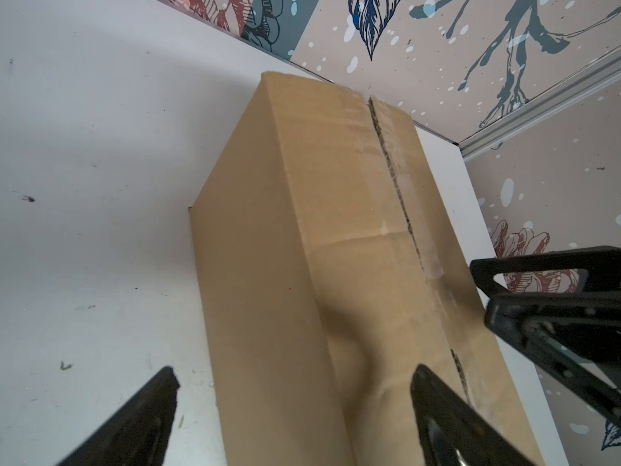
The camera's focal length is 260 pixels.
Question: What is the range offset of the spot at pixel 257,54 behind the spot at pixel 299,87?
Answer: 23.9 centimetres.

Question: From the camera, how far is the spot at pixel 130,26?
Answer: 26.7 centimetres.

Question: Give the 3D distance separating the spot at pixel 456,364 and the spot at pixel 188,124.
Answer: 30.1 centimetres.

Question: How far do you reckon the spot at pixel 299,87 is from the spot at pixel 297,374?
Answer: 13.0 centimetres.

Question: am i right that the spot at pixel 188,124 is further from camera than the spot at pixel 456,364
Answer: Yes.

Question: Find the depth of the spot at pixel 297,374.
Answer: 11.8 centimetres.

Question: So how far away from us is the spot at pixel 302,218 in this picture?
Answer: 11.2 centimetres.

